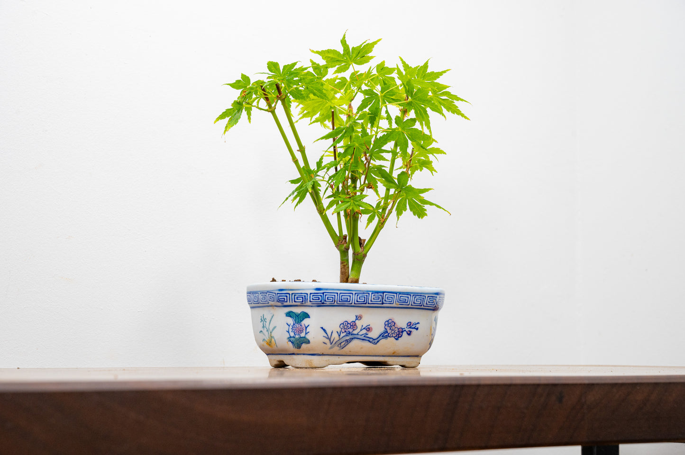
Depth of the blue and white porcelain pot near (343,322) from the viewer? 0.600 m
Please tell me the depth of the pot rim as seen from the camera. 0.597 m
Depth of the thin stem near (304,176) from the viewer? 0.688 m
